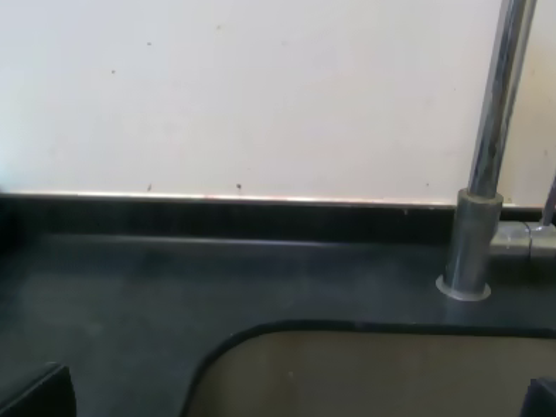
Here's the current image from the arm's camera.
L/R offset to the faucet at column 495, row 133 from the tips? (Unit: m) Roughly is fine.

About 0.14m to the right, I think.

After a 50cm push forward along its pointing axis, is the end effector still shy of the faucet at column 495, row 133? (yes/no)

No

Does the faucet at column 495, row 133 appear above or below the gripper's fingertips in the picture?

In the picture, the faucet at column 495, row 133 is above the gripper's fingertips.

